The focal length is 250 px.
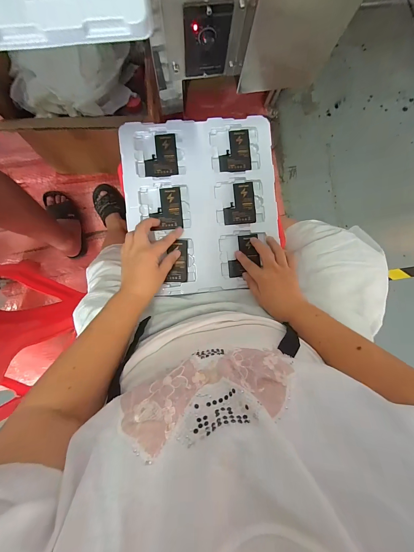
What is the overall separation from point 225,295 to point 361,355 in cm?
22.5

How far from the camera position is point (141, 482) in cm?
13.7

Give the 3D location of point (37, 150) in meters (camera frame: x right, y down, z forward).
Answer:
(-0.512, -0.381, 0.742)

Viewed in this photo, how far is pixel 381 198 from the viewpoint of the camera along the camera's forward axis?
1020 mm

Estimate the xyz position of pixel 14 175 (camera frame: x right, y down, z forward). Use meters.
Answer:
(-0.663, -0.347, 0.843)

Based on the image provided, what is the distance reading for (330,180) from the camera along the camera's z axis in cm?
101.2

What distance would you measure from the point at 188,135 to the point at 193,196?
0.373 feet

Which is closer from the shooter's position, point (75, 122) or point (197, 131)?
point (197, 131)

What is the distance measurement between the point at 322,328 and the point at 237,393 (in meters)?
0.223

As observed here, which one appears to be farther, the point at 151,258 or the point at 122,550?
the point at 151,258

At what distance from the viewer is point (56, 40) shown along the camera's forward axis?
0.199 m

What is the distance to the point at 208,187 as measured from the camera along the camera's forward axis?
0.457 m

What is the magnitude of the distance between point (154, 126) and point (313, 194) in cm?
76.7

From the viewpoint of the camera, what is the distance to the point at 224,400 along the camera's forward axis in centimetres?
18.9

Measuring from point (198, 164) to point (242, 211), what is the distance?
11.9cm

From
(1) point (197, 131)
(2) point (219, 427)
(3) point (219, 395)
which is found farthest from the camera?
(1) point (197, 131)

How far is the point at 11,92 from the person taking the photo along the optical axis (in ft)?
2.055

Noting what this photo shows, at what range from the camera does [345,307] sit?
418 mm

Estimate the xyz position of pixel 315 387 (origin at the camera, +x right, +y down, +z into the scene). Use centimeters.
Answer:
(8.6, 8.8, 19.3)

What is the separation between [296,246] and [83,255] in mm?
771

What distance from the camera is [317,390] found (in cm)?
19.0

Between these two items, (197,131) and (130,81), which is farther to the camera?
(130,81)

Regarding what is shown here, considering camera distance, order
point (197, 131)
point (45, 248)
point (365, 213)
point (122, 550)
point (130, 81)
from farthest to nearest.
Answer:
point (365, 213) → point (45, 248) → point (130, 81) → point (197, 131) → point (122, 550)
